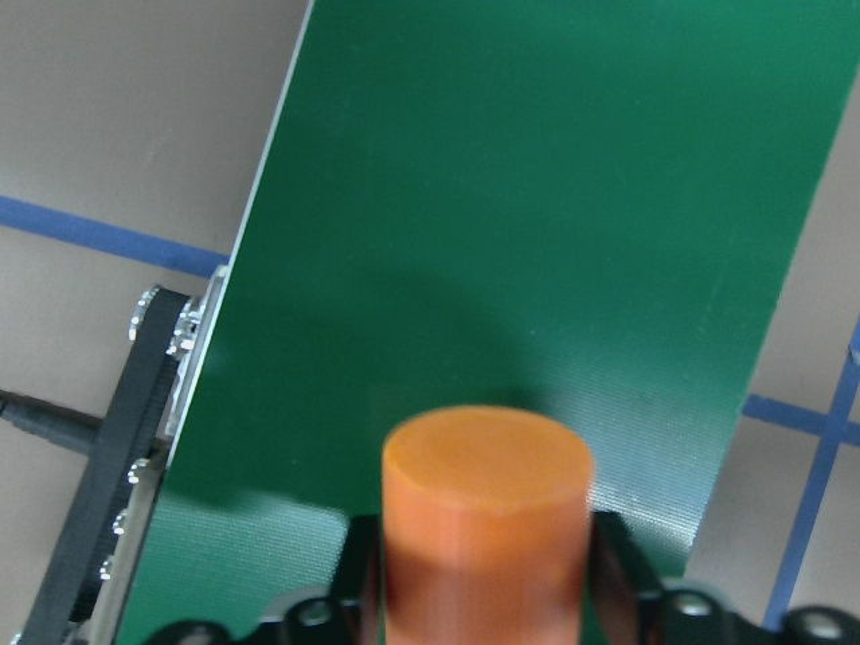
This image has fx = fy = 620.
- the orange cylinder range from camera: 12.8 cm.
